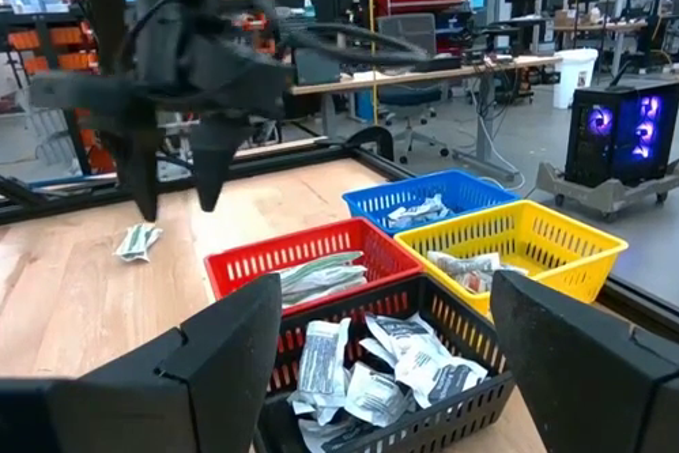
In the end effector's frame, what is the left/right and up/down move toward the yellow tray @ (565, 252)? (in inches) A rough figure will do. Right: 7 inches, down: 4 inches
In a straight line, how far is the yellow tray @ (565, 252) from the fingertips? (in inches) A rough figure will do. 13 inches
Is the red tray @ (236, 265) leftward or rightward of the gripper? Left
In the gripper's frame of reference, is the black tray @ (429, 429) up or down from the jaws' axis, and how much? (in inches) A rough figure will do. Down: 5 inches
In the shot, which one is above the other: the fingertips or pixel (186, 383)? The fingertips
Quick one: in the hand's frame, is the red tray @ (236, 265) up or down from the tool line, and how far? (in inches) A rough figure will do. Down: 5 inches
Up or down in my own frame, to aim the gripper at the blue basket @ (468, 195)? Down
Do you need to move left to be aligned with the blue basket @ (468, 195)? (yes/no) No
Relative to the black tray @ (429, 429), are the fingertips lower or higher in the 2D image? Higher
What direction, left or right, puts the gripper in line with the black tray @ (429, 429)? Right
